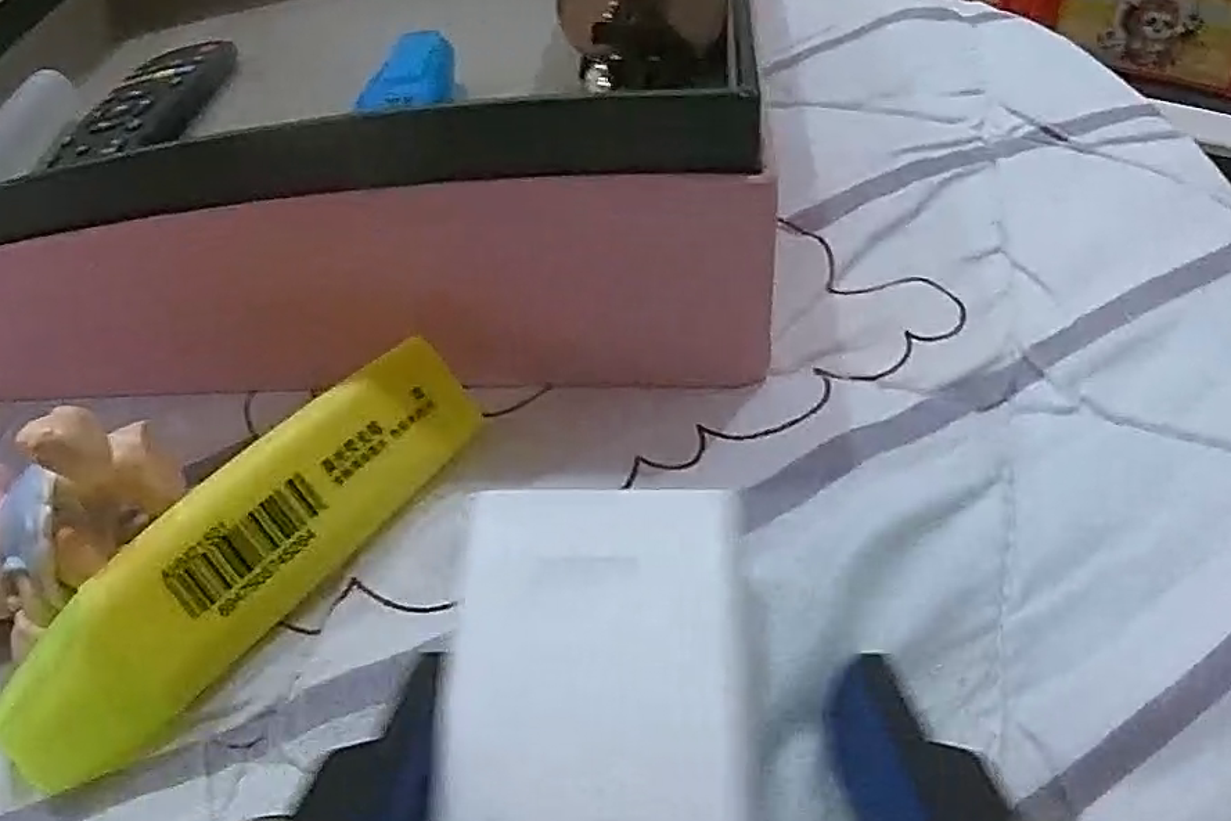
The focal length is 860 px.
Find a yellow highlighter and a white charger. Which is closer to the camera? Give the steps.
Yellow highlighter: pixel (195, 590), depth ≈ 12.0 cm
White charger: pixel (596, 709), depth ≈ 10.0 cm
Depths: 10.0 < 12.0
Answer: white charger
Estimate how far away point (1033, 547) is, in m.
0.128
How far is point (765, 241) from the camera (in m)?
0.131
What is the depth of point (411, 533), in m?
0.139
